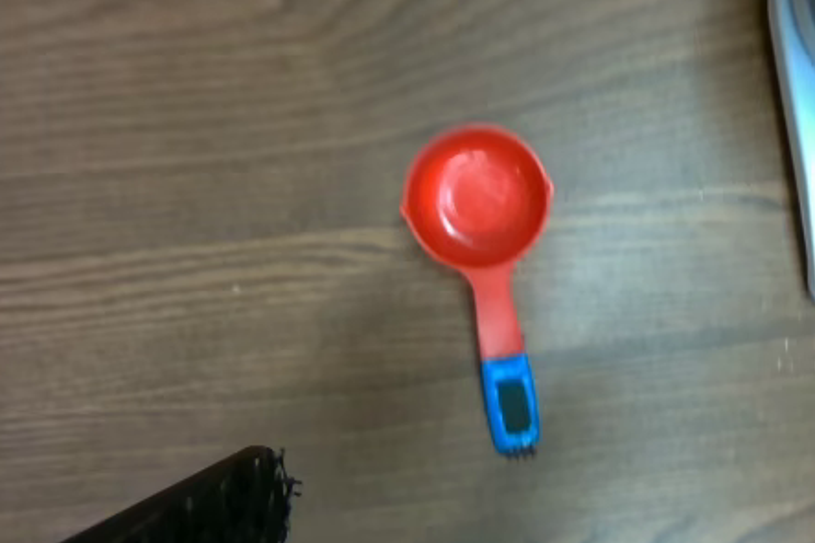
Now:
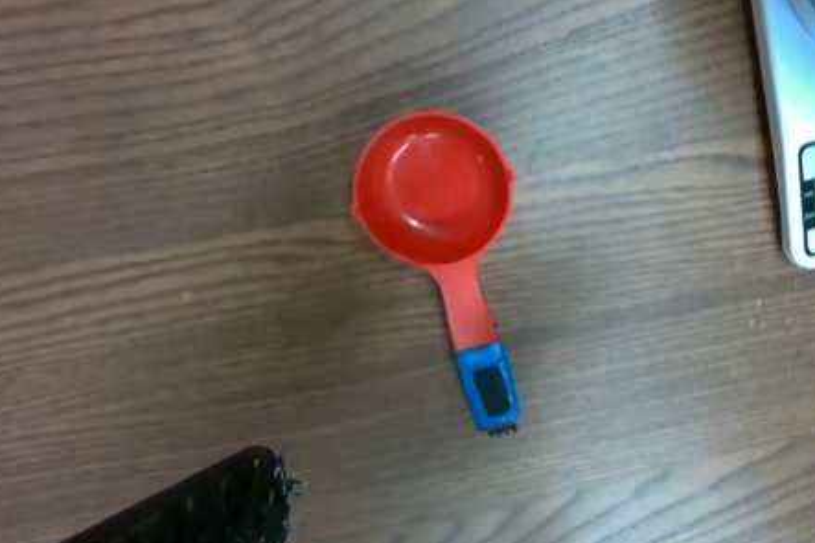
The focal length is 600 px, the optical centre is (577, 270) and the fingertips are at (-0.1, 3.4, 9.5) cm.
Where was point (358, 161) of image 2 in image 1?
[411, 167]
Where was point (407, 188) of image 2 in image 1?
[452, 197]
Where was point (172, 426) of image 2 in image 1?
[197, 417]
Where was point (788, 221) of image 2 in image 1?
[813, 259]
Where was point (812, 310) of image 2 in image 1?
out of view
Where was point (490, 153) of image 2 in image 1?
[532, 170]
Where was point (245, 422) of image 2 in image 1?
[268, 421]
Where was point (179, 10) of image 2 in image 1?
[276, 41]
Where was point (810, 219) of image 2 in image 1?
out of view
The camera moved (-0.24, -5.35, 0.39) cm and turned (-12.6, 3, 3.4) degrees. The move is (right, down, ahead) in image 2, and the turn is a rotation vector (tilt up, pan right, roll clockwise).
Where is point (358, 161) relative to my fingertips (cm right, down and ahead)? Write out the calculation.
Same point in image 1: (411, 167)
Lens distortion: small
Corrected for the turn = (411, 167) rotated by (12.6, -3, -3.4) degrees = (354, 33)
Shift in y = 33 - 161 = -128 px
Pixels from centre = 33 - 270 = -237 px
Depth = (focal length × move down - pixels from centre × move ahead) / shift = (600 × (-5.35) - (-237) × 0.39) / (-128) = (-3210 - (-92.43)) / (-128) = -3117.57 / (-128) = 24.4 cm
Right of the camera = (x - centre x) × depth / focal length = (358 - 577) × 24.4 / 600 = -8.9 cm
Down from the camera = (y - centre y) × depth / focal length = (161 - 270) × 24.4 / 600 = -4.4 cm
From the fingertips = (right, down, depth) - fingertips = (-8.9, -4.4, 24.4) - (-0.1, 3.4, 9.5) = (-8.8, -7.8, 14.9) cm
Between the fingers? no
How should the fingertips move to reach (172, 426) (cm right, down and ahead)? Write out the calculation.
Same point in image 1: (197, 417)
Lens distortion: small
Corrected for the turn = (197, 417) rotated by (12.6, -3, -3.4) degrees = (171, 308)
Shift in y = 308 - 426 = -118 px
Pixels from centre = 308 - 270 = 38 px
Depth = (focal length × move down - pixels from centre × move ahead) / shift = (600 × (-5.35) - 38 × 0.39) / (-118) = (-3210 - 14.82) / (-118) = -3224.82 / (-118) = 27.3 cm
Right of the camera ≈ -18.7 cm
Down from the camera ≈ 7.2 cm
From the fingertips = (right, down, depth) - fingertips = (-18.7, 7.2, 27.3) - (-0.1, 3.4, 9.5) = (-18.6, 3.8, 17.8) cm
Between the fingers? no
